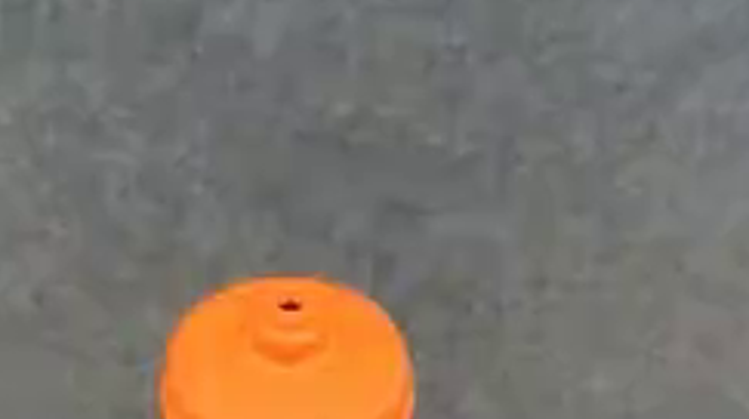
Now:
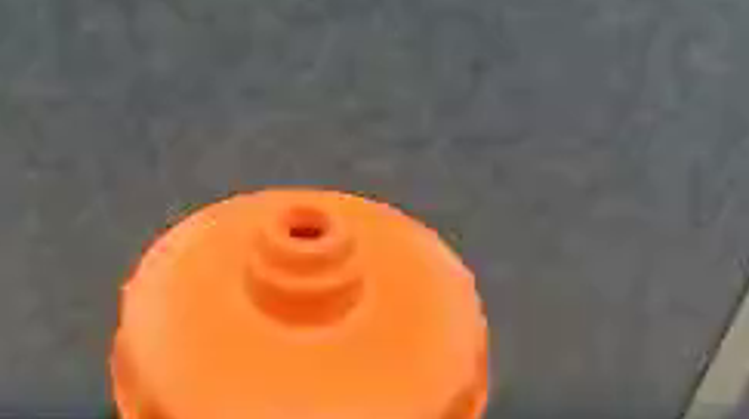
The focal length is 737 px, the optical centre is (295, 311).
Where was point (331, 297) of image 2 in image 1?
moved
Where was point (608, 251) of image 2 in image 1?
[699, 183]
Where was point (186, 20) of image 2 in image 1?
out of view
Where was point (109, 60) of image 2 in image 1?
out of view
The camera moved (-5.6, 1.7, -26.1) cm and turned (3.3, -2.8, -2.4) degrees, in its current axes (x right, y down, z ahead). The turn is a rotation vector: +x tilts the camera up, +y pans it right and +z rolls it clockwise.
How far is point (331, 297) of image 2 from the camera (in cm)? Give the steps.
Match in image 1: it moved, so can't triangulate
Depth by eye ≈ 11.8 cm
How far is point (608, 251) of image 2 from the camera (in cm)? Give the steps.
Match in image 1: (699, 183)
Lens distortion: small
With the camera's turn undone = (699, 183) rotated by (-3.3, 2.8, 2.4) degrees = (748, 241)
Parallax in x = 748 - 608 = 140 px
Pixels from centre = 748 - 295 = 453 px
Depth = (focal length * move right - pixels from centre * move ahead) / parallax = (737 * (-5.6) - 453 * (-26.1)) / 140 = (-4127.2 - (-11823.3)) / 140 = 7696.1 / 140 = 55.0 cm
